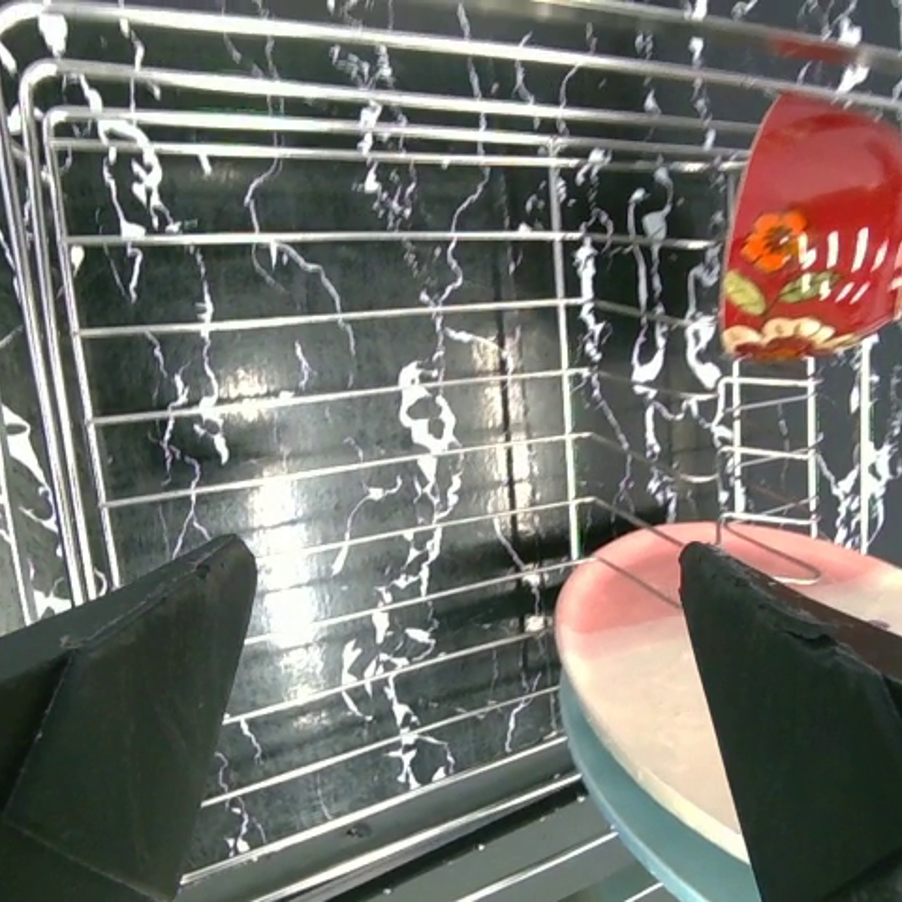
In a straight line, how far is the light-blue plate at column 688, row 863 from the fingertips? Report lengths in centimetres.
15.9 centimetres
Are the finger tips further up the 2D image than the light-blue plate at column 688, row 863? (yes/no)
Yes
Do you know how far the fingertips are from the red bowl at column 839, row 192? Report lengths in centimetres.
23.0 centimetres
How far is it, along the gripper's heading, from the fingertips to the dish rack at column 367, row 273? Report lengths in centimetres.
18.0 centimetres
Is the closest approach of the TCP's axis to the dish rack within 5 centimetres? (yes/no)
No
